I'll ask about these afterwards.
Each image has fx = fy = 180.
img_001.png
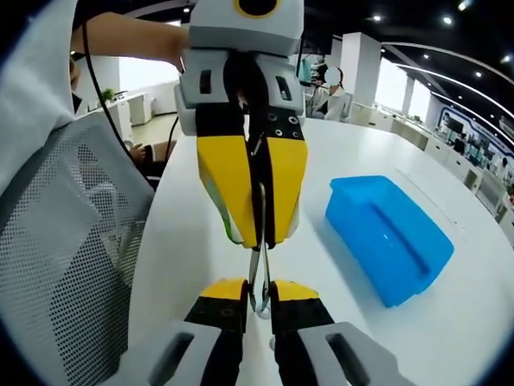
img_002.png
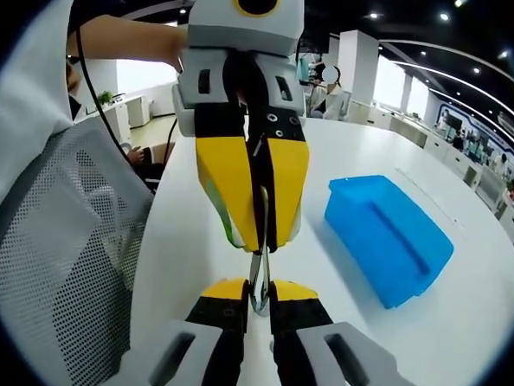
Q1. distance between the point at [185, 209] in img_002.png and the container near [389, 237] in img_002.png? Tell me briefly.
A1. Roughly 0.289 m.

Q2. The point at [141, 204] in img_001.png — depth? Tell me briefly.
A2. Its depth is about 0.235 m.

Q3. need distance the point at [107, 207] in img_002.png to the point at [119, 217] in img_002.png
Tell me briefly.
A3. approx 0.025 m

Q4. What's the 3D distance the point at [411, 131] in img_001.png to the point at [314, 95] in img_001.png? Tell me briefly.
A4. About 2.017 m apart.

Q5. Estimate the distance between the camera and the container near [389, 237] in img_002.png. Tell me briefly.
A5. Close to 0.202 m.

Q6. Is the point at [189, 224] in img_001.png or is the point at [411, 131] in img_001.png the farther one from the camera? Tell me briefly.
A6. Farther: the point at [411, 131] in img_001.png

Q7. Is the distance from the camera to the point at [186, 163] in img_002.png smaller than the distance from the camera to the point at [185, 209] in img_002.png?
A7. no

